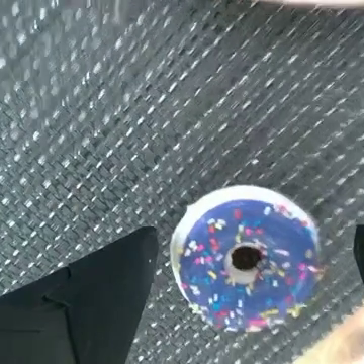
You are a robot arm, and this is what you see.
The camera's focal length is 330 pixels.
Find the true width of the small purple sprinkled donut at 245,257. Answer: 4.8 centimetres
What depth does the camera see the small purple sprinkled donut at 245,257 at? Answer: 10.7 centimetres
